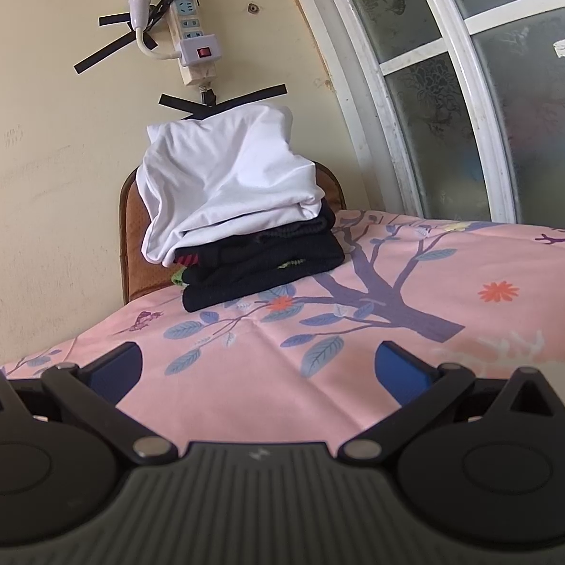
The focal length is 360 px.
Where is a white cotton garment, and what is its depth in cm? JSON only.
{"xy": [221, 176], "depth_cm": 45.1}
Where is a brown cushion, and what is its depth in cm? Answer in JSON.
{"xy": [142, 277], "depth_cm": 54.1}
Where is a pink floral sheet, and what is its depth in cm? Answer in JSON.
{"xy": [280, 363], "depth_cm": 26.0}
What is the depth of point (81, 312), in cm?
52.4
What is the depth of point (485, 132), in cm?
39.3
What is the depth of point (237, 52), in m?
0.567
